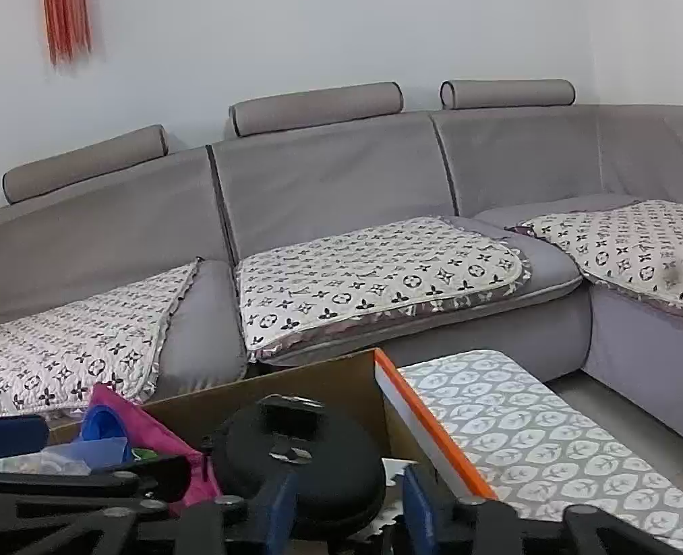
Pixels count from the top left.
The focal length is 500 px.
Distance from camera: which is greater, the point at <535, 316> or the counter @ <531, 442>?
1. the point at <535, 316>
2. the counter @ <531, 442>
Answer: 1. the point at <535, 316>
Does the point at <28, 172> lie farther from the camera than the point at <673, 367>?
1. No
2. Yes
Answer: 2. Yes
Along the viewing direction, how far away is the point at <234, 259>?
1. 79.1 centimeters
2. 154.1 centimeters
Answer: 2. 154.1 centimeters
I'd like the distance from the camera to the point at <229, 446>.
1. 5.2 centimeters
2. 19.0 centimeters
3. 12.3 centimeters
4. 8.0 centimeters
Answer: 2. 19.0 centimeters
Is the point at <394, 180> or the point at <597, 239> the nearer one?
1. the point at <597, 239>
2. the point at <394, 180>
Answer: 1. the point at <597, 239>
